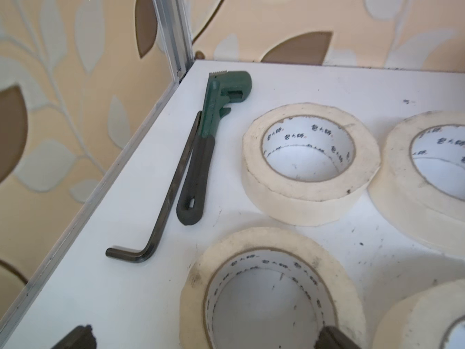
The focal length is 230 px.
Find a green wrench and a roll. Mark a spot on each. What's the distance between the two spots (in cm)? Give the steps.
Green wrench: at (220, 104), depth ≈ 29.0 cm
Roll: at (270, 239), depth ≈ 16.9 cm
Gap in the image plane ≈ 14.5 cm
Depth gap = 29.0 - 16.9 = 12.1 cm
Straight-line distance = √(gap in the image plane² + depth gap²) = √(14.5² + 12.1²) = 18.9 cm
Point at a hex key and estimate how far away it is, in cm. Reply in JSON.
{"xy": [162, 215], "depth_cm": 23.4}
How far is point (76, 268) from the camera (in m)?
0.22
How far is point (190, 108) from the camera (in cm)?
32.5
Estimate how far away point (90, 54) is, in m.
0.28
